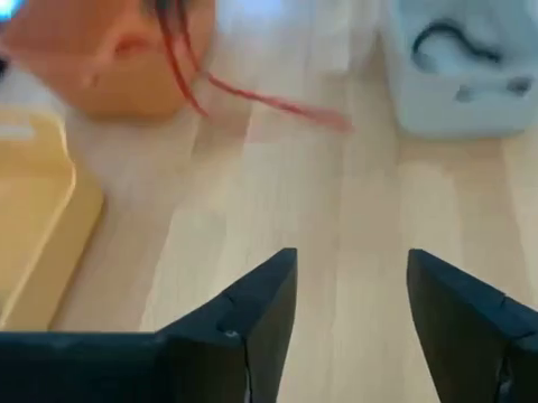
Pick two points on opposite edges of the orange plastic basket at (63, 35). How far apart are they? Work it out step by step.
Physical size ≈ 12.5 cm
Edge pixels: (7, 59), (165, 59)
Apparent size = 165 − 7 = 158 px
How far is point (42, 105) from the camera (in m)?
0.369
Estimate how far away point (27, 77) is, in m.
0.391
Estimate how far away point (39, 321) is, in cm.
24.2
